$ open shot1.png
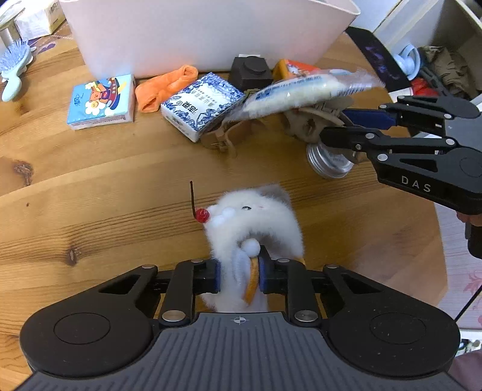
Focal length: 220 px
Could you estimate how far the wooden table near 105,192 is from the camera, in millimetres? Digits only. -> 162
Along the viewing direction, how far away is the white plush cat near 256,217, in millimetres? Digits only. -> 132
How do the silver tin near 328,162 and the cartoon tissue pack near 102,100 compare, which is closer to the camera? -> cartoon tissue pack
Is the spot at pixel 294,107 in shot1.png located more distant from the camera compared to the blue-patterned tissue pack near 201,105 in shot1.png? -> no
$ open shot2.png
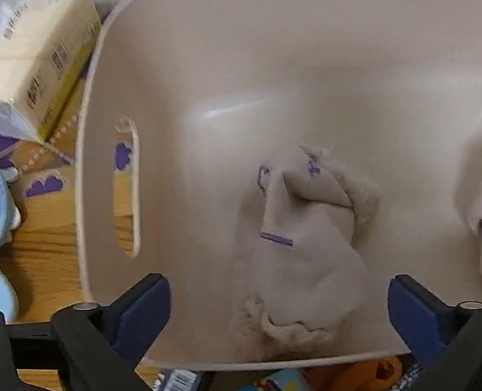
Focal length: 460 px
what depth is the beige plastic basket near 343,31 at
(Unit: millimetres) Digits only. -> 265
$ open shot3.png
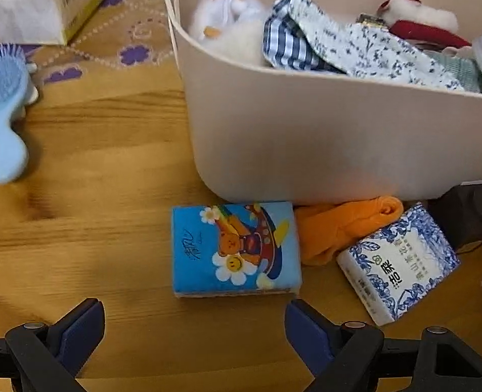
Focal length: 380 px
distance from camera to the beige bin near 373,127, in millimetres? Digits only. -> 134
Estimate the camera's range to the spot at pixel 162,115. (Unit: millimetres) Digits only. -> 251
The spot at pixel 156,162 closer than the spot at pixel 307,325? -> no
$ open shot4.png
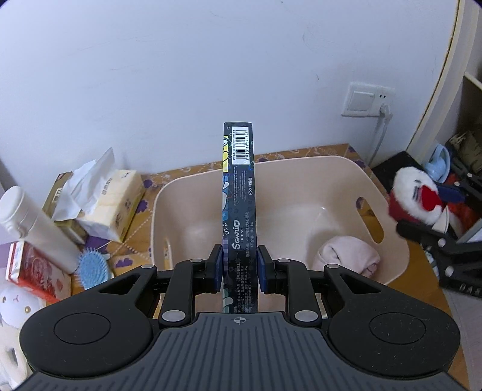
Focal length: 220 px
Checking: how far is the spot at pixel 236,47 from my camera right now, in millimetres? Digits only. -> 283
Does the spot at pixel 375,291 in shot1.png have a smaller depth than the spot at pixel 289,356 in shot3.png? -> yes
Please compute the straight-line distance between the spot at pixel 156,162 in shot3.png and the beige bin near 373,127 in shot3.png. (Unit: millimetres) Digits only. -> 142
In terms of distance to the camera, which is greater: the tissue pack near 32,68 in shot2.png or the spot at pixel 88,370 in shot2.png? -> tissue pack near 32,68 in shot2.png
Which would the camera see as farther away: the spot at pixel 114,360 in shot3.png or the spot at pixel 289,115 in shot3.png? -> spot at pixel 114,360 in shot3.png
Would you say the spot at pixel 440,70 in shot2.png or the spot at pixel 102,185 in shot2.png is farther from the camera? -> spot at pixel 440,70 in shot2.png
